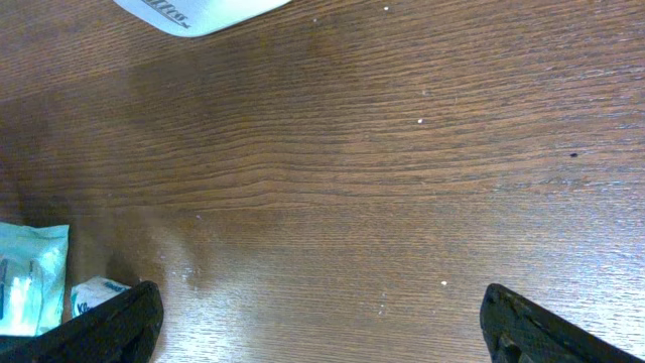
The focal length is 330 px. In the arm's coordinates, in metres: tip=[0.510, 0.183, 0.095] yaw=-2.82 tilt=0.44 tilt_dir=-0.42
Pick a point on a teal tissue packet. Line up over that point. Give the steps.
Teal tissue packet: at (32, 246)
Spot straight below the gripper: (376, 219)
Error right in the image ≈ -0.274 m
Error up in the image ≈ -0.044 m
Image right, in the arm's axes = (cos(yaw), sin(yaw)) = (cos(-2.82), sin(-2.82)) = (-0.949, -0.316)
Image up, in the arm's axes = (-sin(yaw), cos(yaw)) = (0.316, -0.949)
Move = error right × image right + error up × image up = -0.274 × (-0.949, -0.316) + (-0.044) × (0.316, -0.949) = (0.246, 0.128) m
New position = tip + move = (0.510, 0.183) + (0.246, 0.128) = (0.756, 0.311) m
Length of the move = √(0.246² + 0.128²) = 0.277 m
Lined up before moving (within 0.02 m)? 0.277 ≥ 0.02, so no
